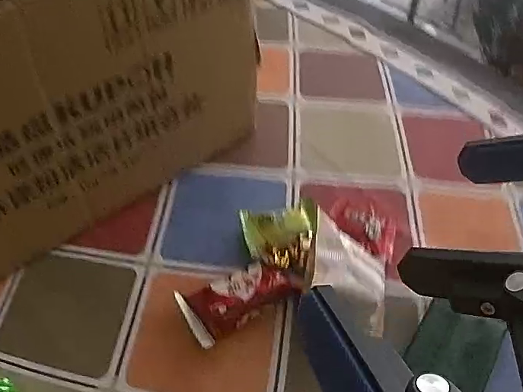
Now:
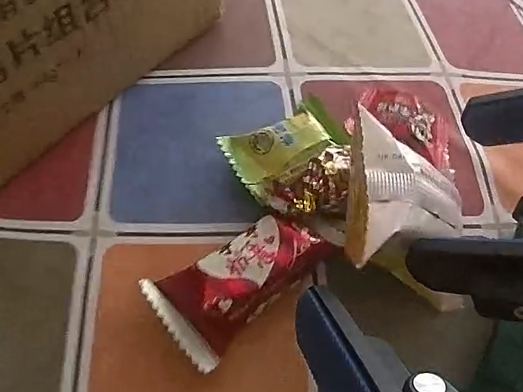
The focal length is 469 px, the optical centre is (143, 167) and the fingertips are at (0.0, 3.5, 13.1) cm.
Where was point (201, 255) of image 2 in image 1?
[213, 281]
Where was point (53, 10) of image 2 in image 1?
[143, 120]
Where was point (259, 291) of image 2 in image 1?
[245, 306]
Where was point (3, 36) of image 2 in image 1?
[111, 133]
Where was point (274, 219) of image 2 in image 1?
[260, 265]
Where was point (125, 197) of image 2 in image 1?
[172, 244]
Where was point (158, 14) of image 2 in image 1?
[209, 127]
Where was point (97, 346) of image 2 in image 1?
[140, 332]
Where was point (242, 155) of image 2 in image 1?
[251, 227]
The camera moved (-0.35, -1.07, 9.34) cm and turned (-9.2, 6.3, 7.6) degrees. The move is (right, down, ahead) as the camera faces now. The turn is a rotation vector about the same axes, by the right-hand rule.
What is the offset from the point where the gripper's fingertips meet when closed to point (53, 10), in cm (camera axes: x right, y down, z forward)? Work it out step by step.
In image 1: (143, 120)
Lens distortion: too large to triangulate
Depth ≈ 14.4 cm
Right of the camera ≈ -2.9 cm
Down from the camera ≈ -5.1 cm
From the fingertips = (right, down, depth) - fingertips = (-2.9, -5.1, 14.4) - (0.0, 3.5, 13.1) = (-2.9, -8.6, 1.3) cm
Between the fingers? no
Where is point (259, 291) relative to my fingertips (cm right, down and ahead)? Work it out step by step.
In image 1: (245, 306)
Lens distortion: small
Without the rotation = (245, 306) rotated by (9.2, -6.3, -7.6) degrees = (201, 215)
Disparity in y = 215 - 291 = -76 px
Pixels from centre = 215 - 167 = 48 px
Depth = (focal length * move down - pixels from centre * move ahead) / disparity = (469 * (-1.07) - 48 * 9.34) / (-76) = (-501.83 - 448.32) / (-76) = -950.15 / (-76) = 12.5 cm
Right of the camera ≈ 3.3 cm
Down from the camera ≈ 3.5 cm
From the fingertips = (right, down, depth) - fingertips = (3.3, 3.5, 12.5) - (0.0, 3.5, 13.1) = (3.3, 0.0, -0.6) cm
Between the fingers? maybe
